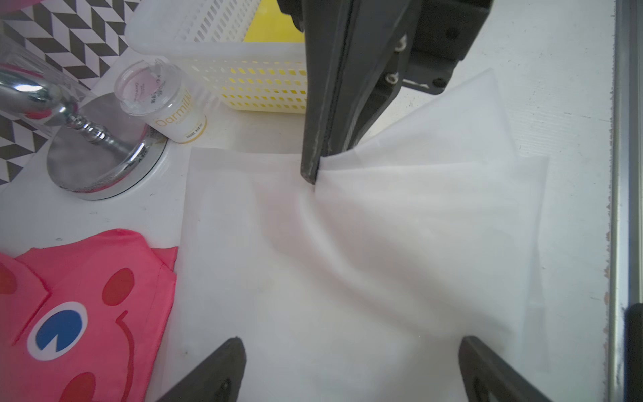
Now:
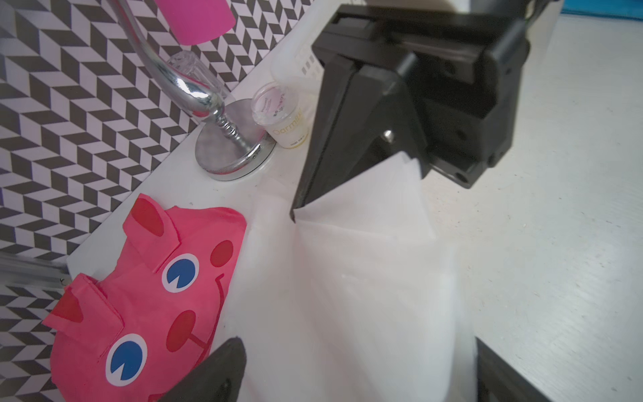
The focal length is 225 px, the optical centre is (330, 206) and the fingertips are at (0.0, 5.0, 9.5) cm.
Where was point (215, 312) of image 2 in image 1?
[124, 362]
